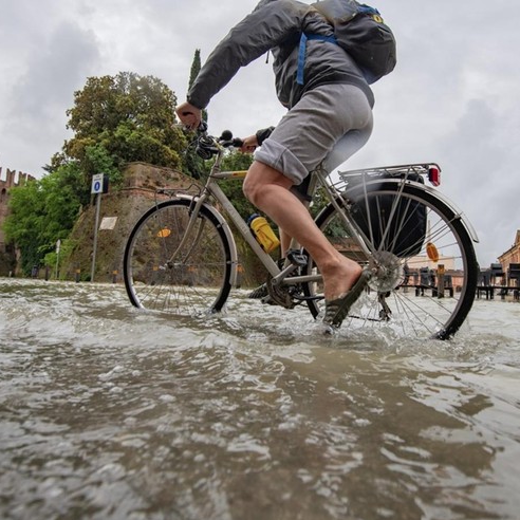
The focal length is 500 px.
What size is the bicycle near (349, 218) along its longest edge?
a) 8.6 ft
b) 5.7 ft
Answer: b
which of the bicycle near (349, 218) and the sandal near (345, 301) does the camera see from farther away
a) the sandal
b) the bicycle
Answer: b
